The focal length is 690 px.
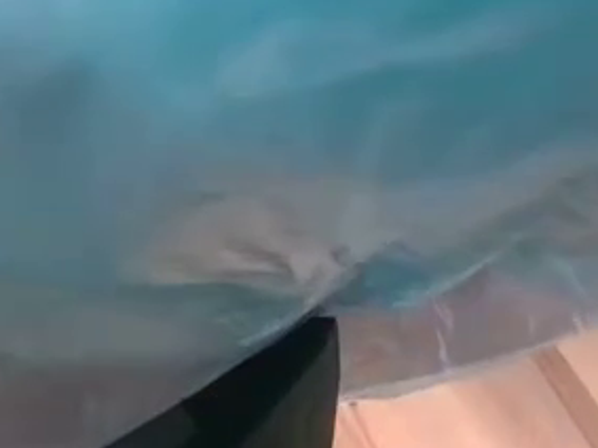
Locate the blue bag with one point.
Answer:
[421, 51]

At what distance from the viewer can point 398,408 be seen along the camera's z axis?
10.75 inches

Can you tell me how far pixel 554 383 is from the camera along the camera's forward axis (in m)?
0.248

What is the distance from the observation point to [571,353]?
0.247 m

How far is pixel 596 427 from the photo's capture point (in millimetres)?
238
